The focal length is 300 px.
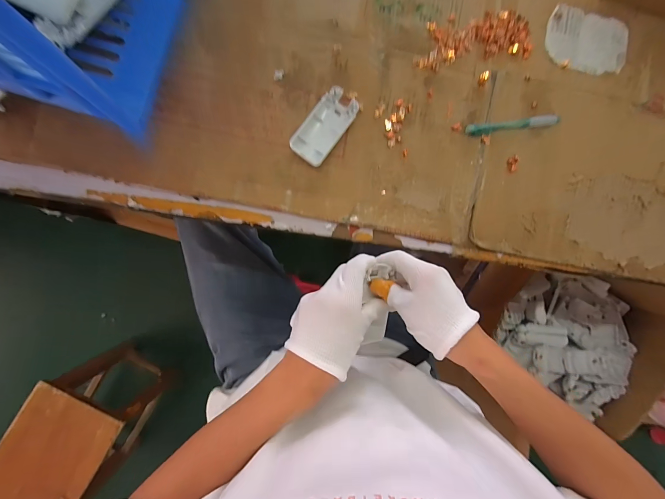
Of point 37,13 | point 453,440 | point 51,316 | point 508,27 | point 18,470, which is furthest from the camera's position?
point 51,316

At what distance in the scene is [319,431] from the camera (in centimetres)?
28.0

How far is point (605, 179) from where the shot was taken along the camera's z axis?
0.410 m

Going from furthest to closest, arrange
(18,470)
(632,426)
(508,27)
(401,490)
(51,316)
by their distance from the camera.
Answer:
(51,316)
(18,470)
(632,426)
(508,27)
(401,490)

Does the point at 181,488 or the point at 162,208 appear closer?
the point at 181,488

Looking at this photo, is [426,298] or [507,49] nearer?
[426,298]

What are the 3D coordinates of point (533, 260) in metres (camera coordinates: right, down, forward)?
(0.272, 0.014, 0.407)

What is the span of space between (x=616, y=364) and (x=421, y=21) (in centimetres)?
76.1

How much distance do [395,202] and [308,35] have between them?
24.1 centimetres

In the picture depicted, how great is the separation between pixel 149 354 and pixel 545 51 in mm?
1252

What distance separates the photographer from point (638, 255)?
0.416 m

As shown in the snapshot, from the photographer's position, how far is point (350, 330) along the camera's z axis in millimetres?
290

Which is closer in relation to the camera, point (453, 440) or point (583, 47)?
point (453, 440)

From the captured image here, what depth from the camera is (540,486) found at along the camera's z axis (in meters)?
0.229

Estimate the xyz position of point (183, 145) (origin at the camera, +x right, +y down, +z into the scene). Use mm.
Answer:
(-179, -125, 365)

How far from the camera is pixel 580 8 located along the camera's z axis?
0.410 meters

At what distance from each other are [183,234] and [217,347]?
0.212m

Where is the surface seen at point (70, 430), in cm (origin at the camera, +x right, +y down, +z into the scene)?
(-56.7, 39.2, 65.4)

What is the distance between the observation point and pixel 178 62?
36.2 cm

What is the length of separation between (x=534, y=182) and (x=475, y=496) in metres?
0.368

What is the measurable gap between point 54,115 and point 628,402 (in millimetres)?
1039

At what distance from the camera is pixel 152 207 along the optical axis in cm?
37.6

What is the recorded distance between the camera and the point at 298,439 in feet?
0.913
